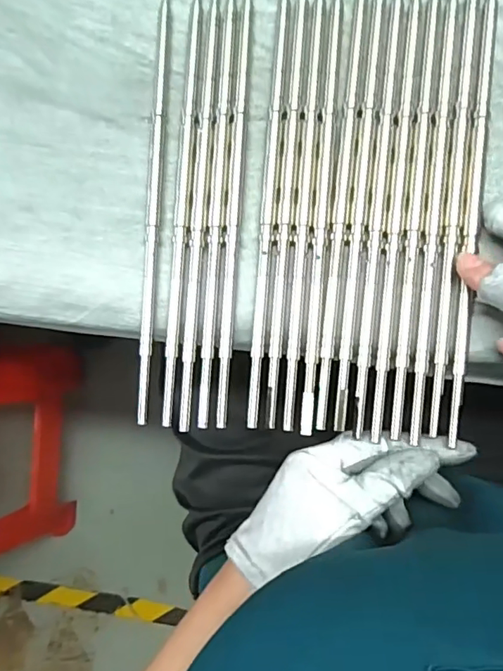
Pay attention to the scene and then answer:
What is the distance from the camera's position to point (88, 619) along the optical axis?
1.070 m

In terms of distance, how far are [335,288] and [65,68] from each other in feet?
0.694

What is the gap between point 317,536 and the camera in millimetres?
269

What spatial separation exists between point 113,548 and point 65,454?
0.227m

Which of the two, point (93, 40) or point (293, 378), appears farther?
point (93, 40)

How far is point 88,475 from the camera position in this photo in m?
1.067

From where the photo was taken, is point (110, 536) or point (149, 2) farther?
point (110, 536)

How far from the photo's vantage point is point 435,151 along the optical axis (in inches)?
11.40

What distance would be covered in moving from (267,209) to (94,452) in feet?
2.931

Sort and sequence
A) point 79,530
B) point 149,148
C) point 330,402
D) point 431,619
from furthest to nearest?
point 79,530, point 149,148, point 330,402, point 431,619

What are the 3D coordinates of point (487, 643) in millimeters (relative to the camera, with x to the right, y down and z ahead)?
(75, 98, 168)

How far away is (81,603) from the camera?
1100mm

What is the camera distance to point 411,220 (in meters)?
0.287

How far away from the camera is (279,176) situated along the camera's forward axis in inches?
11.66

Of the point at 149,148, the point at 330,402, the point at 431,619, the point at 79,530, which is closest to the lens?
the point at 431,619

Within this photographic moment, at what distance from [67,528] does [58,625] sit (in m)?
0.212

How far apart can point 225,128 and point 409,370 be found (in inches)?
6.67

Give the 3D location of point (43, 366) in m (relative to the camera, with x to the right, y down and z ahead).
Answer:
(-0.369, 0.056, 0.925)

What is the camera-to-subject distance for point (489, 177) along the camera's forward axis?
0.293 m

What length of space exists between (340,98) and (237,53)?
0.067m

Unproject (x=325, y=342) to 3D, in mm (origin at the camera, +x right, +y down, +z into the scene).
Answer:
(40, 4, 285)

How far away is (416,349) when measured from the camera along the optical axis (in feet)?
0.923
